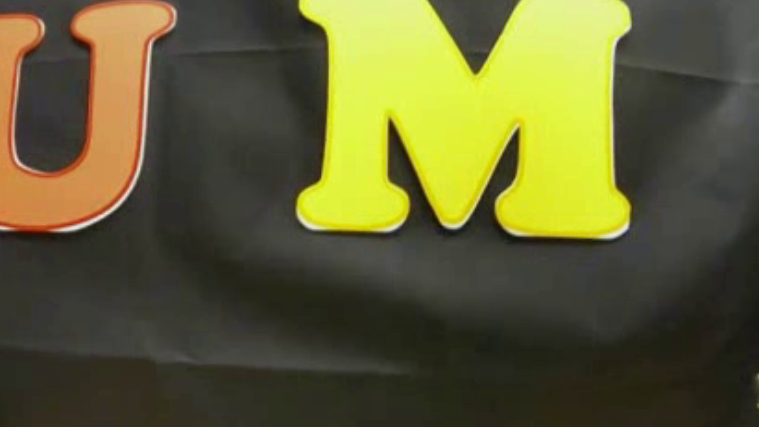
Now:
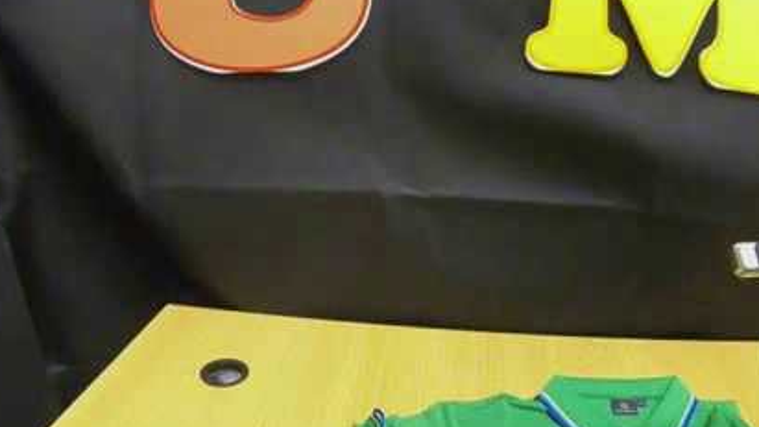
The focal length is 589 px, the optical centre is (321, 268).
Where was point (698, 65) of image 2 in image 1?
[494, 211]
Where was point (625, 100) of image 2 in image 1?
[408, 257]
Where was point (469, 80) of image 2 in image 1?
[240, 242]
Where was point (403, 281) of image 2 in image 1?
out of view
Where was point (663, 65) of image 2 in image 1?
[452, 215]
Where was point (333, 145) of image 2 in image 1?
[101, 305]
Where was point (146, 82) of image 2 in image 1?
out of view
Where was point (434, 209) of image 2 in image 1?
[203, 374]
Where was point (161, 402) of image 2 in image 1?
out of view
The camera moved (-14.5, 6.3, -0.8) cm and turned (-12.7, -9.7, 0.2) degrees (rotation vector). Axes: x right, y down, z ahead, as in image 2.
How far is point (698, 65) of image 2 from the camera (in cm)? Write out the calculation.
Match in image 1: (494, 211)
Lens distortion: too large to triangulate
Depth by eye ≈ 51.2 cm
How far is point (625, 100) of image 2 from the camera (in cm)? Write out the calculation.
Match in image 1: (408, 257)
Lens distortion: too large to triangulate
Depth by eye ≈ 54.8 cm
